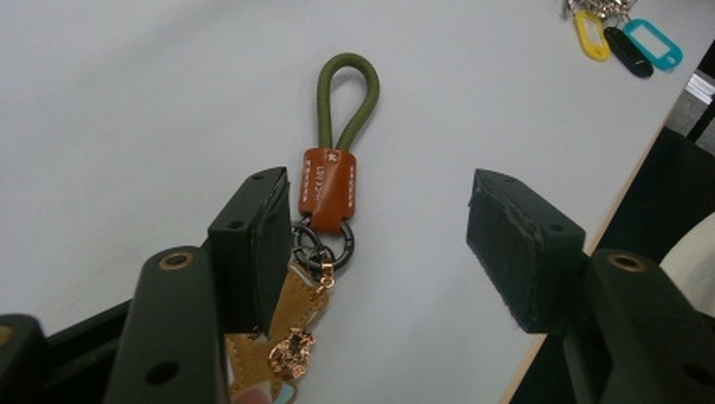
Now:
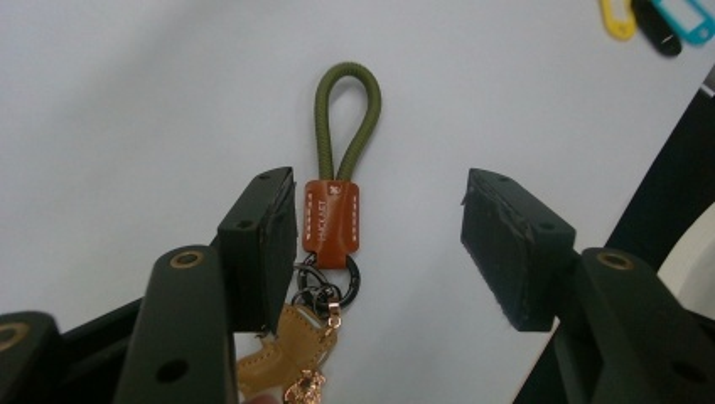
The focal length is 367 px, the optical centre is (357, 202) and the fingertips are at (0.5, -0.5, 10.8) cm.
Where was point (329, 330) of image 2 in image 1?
[321, 288]
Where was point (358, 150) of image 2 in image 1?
[357, 126]
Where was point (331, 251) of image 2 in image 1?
[327, 214]
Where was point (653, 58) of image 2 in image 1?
[628, 78]
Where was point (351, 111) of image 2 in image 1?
[351, 99]
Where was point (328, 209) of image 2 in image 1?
[325, 174]
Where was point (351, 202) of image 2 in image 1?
[348, 172]
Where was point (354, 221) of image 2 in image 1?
[351, 189]
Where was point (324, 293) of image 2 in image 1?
[318, 255]
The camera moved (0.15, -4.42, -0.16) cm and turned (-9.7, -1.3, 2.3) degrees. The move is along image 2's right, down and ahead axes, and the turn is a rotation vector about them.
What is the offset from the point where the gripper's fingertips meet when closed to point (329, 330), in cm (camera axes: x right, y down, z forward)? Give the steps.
Match in image 1: (321, 288)
Lens distortion: small
With the camera's turn undone = (321, 288) rotated by (9.7, 1.3, -2.3) degrees = (332, 225)
Parallax in y = 225 - 330 = -105 px
Pixels from centre = 225 - 202 = 23 px
Depth = (focal length * move down - pixels from centre * move ahead) / parallax = (367 * (-4.42) - 23 * (-0.16)) / (-105) = (-1622.14 - (-3.68)) / (-105) = -1618.46 / (-105) = 15.4 cm
Right of the camera = (x - centre x) * depth / focal length = (329 - 357) * 15.4 / 367 = -1.2 cm
Down from the camera = (y - centre y) * depth / focal length = (330 - 202) * 15.4 / 367 = 5.4 cm
From the fingertips = (right, down, depth) - fingertips = (-1.2, 5.4, 15.4) - (0.5, -0.5, 10.8) = (-1.7, 5.9, 4.6) cm
Is that point where the fingertips would close? no
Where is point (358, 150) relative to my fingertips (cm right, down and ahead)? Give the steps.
Match in image 1: (357, 126)
Lens distortion: small
With the camera's turn undone = (357, 126) rotated by (9.7, 1.3, -2.3) degrees = (361, 58)
Parallax in y = 58 - 150 = -92 px
Pixels from centre = 58 - 202 = -144 px
Depth = (focal length * move down - pixels from centre * move ahead) / parallax = (367 * (-4.42) - (-144) * (-0.16)) / (-92) = (-1622.14 - 23.04) / (-92) = -1645.18 / (-92) = 17.9 cm
Right of the camera = (x - centre x) * depth / focal length = (358 - 357) * 17.9 / 367 = 0.0 cm
Down from the camera = (y - centre y) * depth / focal length = (150 - 202) * 17.9 / 367 = -2.5 cm
From the fingertips = (right, down, depth) - fingertips = (0.0, -2.5, 17.9) - (0.5, -0.5, 10.8) = (-0.5, -2.0, 7.1) cm
Is that point where the fingertips would close? no
